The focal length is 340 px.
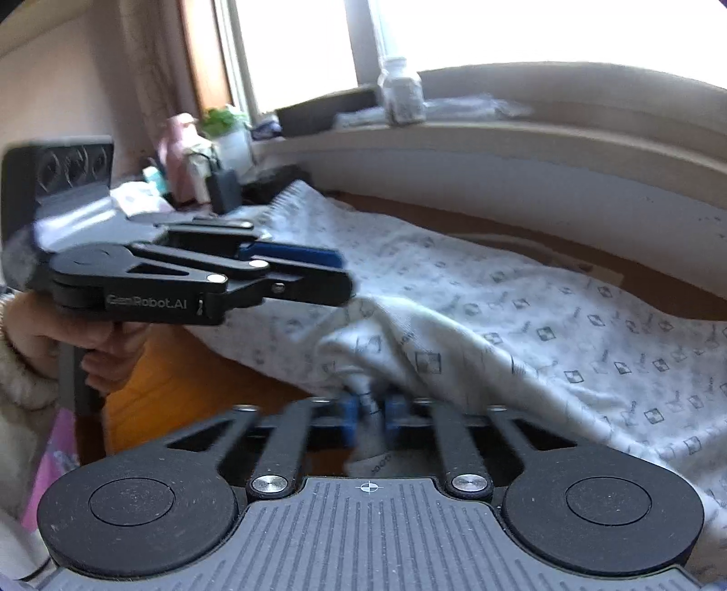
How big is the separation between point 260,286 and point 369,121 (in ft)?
1.18

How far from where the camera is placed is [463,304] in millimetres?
216

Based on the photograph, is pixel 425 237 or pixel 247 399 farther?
pixel 425 237

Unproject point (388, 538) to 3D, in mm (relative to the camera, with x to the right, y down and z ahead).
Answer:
(2, 36, 45)

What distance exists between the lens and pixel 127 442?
0.18 m

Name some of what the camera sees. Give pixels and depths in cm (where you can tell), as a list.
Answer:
- white printed cloth (500, 308): 20.7 cm
- jar (400, 91): 32.2 cm
- brown table (523, 232)

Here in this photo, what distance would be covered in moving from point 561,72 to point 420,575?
1.341 ft

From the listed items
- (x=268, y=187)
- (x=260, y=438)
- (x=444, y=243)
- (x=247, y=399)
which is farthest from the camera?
(x=268, y=187)

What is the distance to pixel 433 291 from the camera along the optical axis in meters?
0.23

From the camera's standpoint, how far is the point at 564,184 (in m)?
0.26

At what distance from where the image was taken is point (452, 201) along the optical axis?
0.38m

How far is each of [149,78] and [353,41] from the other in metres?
1.23

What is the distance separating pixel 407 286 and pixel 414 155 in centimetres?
21.4

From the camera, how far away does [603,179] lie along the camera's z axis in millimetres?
225

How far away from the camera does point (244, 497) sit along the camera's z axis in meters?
0.06

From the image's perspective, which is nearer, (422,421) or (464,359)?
(422,421)

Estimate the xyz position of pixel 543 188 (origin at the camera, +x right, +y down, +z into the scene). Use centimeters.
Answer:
(16.2, -11.5, 28.0)

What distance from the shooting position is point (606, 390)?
14.3cm
